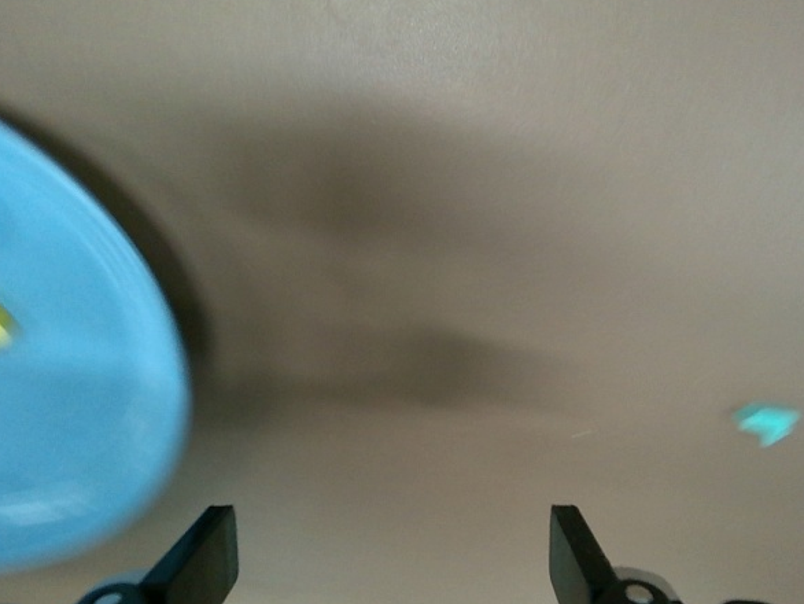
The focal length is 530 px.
[request] What planar nudge makes the fingers point straight at the blue plate located at [67, 417]? Report lengths in centimetres.
[reply] Left 14.1 centimeters / up 1.4 centimeters.
[request] How far forward must the end effector still travel before its fingertips draw even with the blue plate located at [67, 417]? Report lengths in centimetres.
[reply] 5.8 centimeters.
